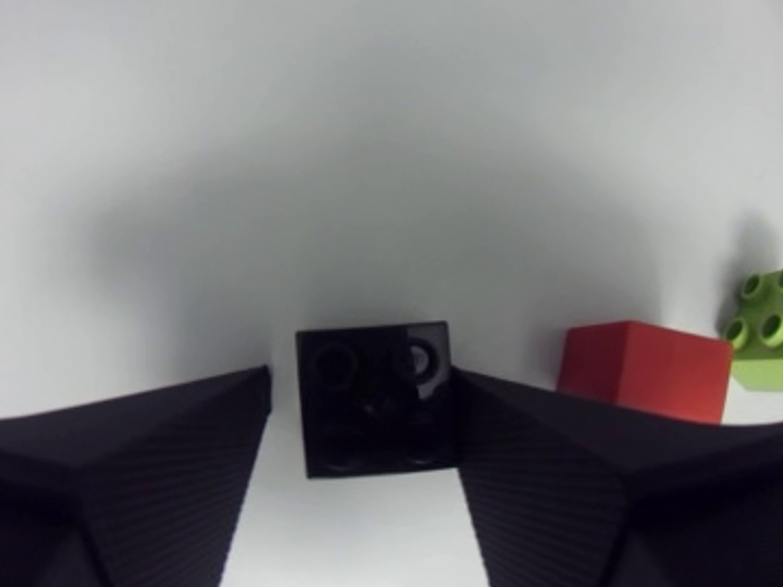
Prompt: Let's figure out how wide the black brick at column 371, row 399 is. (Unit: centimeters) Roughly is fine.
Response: 4 cm

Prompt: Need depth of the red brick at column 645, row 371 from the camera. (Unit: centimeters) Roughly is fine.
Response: 9 cm

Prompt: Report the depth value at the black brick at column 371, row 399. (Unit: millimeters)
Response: 111 mm

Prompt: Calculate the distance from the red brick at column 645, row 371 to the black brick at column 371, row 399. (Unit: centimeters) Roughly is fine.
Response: 6 cm

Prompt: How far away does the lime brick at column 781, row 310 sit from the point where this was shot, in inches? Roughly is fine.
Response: 4 in

